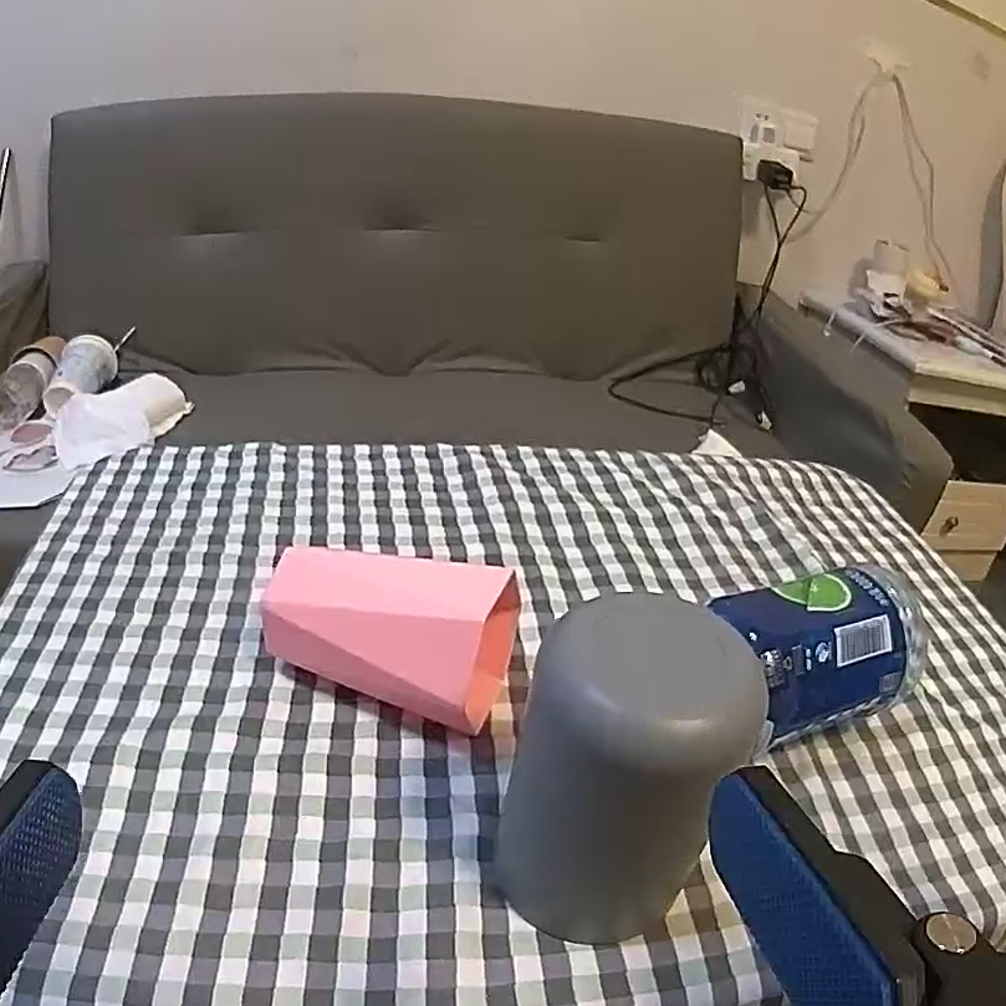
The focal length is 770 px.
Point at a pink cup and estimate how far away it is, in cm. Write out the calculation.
Pixel: (392, 634)
Edge pixels: (372, 699), (400, 556)
Span in pixels = sqrt((400 - 372)**2 + (699 - 556)**2) = 146 px
Real span ~ 5.7 cm
Depth = focal length * real span / span in pixels = 770 * 5.7 / 146 = 30.1 cm
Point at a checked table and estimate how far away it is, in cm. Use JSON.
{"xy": [299, 858], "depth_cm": 25.0}
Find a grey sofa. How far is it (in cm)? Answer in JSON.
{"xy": [386, 299], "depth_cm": 114.6}
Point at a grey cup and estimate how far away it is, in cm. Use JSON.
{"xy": [624, 765], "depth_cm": 17.9}
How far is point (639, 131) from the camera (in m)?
1.049
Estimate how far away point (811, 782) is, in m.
0.273
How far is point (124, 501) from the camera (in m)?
0.447
